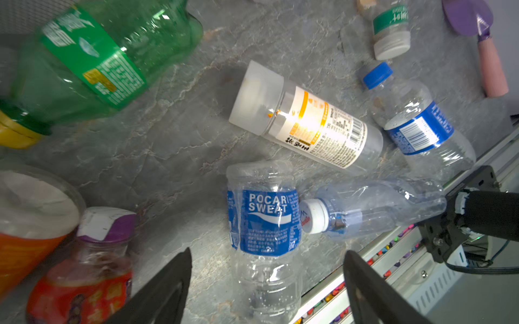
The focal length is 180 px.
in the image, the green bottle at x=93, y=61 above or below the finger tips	above
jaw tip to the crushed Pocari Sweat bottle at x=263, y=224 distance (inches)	2
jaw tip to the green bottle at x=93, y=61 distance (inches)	6
